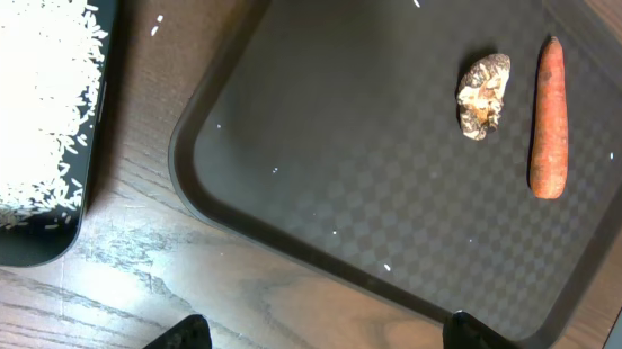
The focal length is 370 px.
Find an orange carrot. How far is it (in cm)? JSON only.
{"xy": [549, 153], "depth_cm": 31.4}
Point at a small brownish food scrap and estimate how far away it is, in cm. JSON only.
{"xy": [481, 88], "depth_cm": 27.9}
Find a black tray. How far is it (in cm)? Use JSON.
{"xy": [327, 162], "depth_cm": 27.1}
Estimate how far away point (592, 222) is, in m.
0.38
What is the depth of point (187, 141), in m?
0.24
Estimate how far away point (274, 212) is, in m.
0.27
